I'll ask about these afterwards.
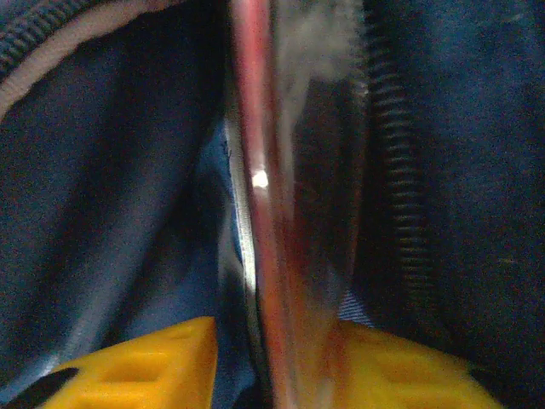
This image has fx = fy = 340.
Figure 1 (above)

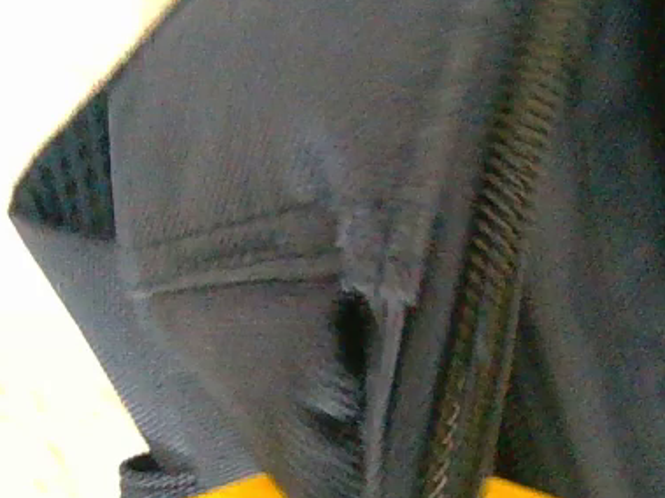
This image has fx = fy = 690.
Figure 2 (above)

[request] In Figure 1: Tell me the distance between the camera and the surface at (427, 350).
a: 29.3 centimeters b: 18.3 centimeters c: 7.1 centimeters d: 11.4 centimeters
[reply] c
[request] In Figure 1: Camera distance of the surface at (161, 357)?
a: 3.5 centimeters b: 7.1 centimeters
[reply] b
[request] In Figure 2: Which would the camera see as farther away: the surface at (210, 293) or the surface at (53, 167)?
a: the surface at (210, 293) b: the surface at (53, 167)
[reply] b
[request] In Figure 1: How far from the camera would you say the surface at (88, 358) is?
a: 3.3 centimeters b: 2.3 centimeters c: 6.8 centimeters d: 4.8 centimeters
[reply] c
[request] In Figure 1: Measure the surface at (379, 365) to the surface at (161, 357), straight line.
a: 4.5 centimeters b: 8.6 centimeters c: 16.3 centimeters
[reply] a
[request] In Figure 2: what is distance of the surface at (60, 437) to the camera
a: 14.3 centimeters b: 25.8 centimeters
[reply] a
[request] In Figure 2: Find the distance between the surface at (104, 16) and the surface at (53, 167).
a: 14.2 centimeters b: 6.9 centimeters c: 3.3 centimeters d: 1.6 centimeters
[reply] c
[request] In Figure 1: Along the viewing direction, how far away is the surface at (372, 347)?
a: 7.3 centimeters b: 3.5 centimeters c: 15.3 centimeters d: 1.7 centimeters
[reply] a
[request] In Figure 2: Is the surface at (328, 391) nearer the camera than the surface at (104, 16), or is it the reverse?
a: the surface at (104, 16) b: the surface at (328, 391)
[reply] b
